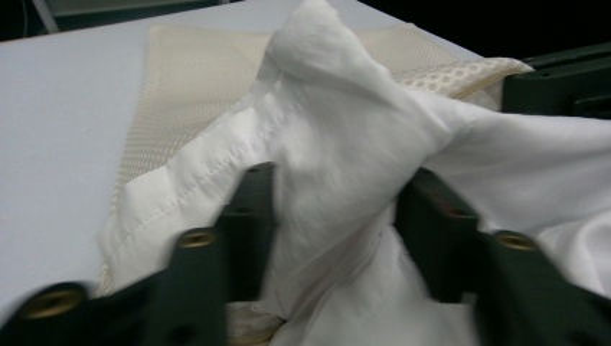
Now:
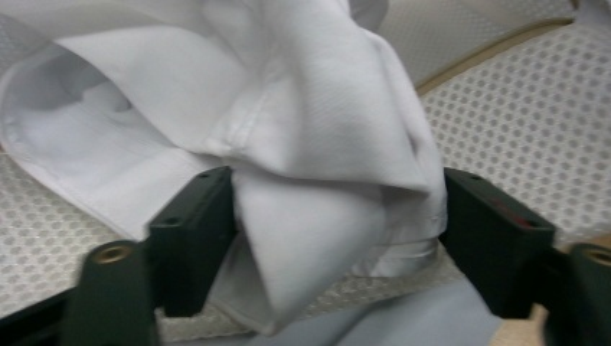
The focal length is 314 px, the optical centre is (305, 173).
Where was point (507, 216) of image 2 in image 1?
on the gripper
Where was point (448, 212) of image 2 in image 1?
on the gripper
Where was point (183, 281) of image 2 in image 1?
on the gripper
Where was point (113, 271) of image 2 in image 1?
on the gripper
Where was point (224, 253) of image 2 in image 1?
on the gripper
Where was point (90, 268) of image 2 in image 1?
on the gripper
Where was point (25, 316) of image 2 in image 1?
on the gripper
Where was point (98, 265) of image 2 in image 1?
on the gripper
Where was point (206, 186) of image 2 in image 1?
on the gripper
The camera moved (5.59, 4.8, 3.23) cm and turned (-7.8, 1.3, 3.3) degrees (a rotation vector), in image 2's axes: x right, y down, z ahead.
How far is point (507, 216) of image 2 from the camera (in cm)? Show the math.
Same point in image 1: it moves with the camera, so can't triangulate
Depth by eye ≈ 6.7 cm
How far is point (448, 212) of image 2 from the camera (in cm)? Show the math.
Same point in image 1: it moves with the camera, so can't triangulate
Depth by eye ≈ 8.7 cm
